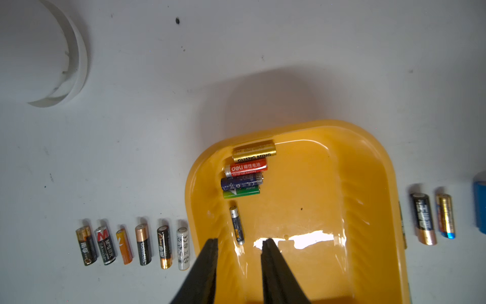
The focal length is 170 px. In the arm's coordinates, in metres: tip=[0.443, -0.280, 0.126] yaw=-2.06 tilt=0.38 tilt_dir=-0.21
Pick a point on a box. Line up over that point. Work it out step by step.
Box: at (314, 203)
Going straight down, the gripper lands at: (250, 188)
Error right in the picture: about 0.072 m
Error up in the picture: about -0.017 m
Picture right, in the arm's axes = (cos(yaw), sin(yaw)) = (cos(-2.06), sin(-2.06)) = (-0.470, -0.883)
Picture up, in the arm's axes = (-sin(yaw), cos(yaw)) = (0.883, -0.470)
Move = error right * picture right + error up * picture up = 0.072 * (-0.470, -0.883) + (-0.017) * (0.883, -0.470) = (-0.049, -0.056) m
Target = tip + move = (0.443, -0.280) + (-0.049, -0.056) = (0.394, -0.336) m
Length of the move = sqrt((-0.049)^2 + (-0.056)^2) = 0.074 m
Lined up already (within 0.02 m)? 0.074 >= 0.02, so no
